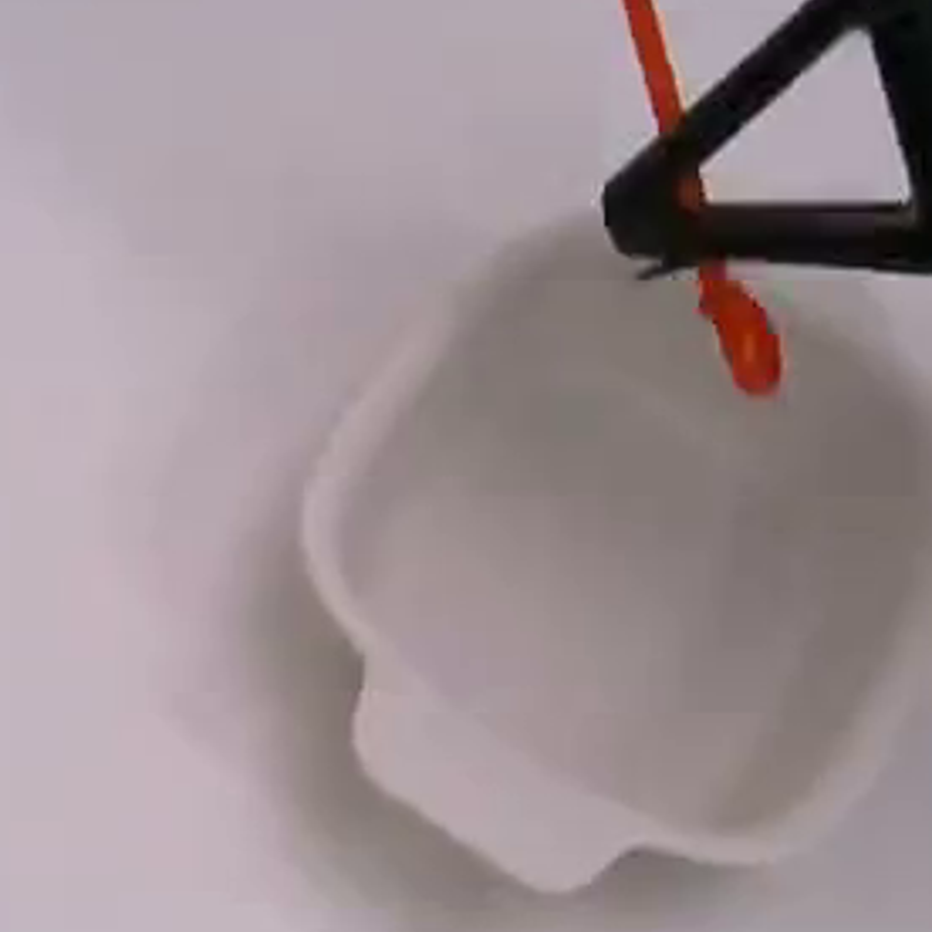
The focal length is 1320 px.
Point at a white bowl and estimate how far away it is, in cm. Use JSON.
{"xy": [639, 596], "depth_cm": 35.3}
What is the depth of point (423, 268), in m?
0.412
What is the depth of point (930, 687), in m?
0.363
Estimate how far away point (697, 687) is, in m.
0.340
